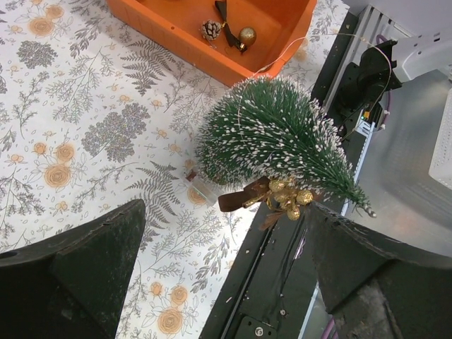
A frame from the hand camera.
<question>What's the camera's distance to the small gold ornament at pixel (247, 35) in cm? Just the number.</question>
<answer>57.1</answer>
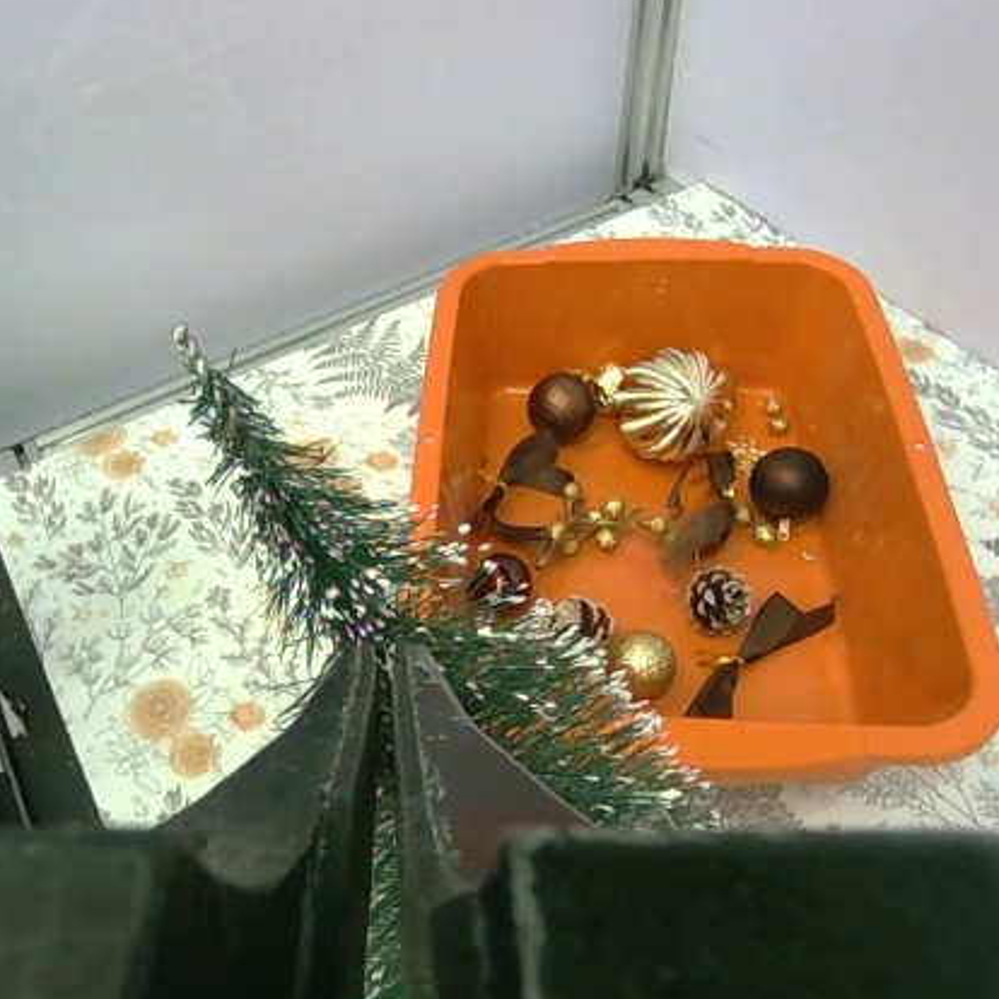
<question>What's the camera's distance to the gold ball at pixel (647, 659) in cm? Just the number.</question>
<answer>52.6</answer>
